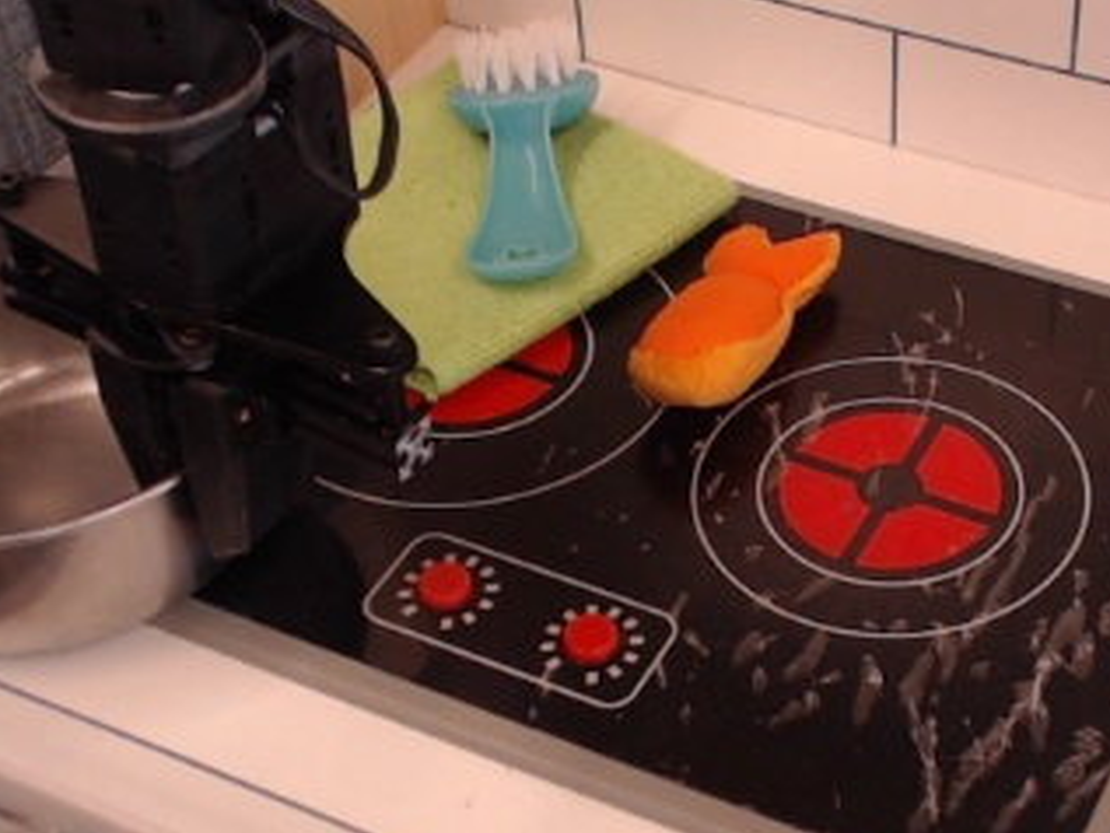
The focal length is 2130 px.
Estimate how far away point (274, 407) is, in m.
0.411
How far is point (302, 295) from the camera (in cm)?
40.1
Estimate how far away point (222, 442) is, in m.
0.413
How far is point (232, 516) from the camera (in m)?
0.429
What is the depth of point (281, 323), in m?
0.395
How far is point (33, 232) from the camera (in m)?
0.415
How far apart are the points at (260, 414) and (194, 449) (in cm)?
4.0
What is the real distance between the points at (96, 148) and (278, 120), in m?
0.033
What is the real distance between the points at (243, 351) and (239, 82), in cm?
5.7
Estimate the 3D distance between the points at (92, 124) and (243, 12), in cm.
3.2
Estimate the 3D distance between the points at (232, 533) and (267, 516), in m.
0.012
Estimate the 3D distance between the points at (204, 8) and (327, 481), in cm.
11.4
